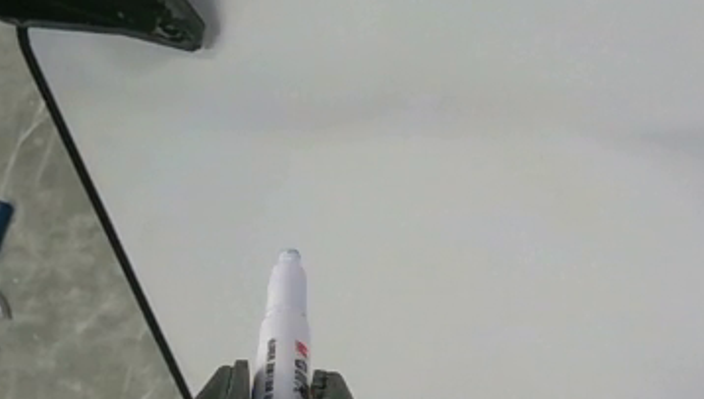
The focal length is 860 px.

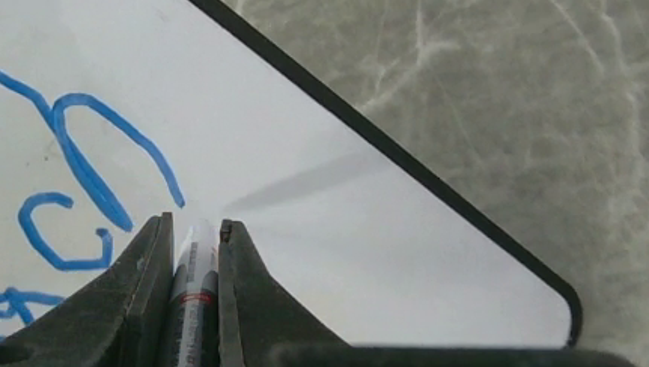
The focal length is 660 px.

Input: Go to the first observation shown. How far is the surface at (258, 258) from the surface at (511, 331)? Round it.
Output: 5 inches.
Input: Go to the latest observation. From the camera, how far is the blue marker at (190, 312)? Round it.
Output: 4 inches.
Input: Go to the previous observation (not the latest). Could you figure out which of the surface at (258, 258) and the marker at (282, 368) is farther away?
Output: The surface at (258, 258).
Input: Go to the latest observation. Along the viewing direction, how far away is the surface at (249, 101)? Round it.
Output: 8 inches.
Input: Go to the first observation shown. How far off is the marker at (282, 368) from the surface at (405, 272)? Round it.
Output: 9 inches.
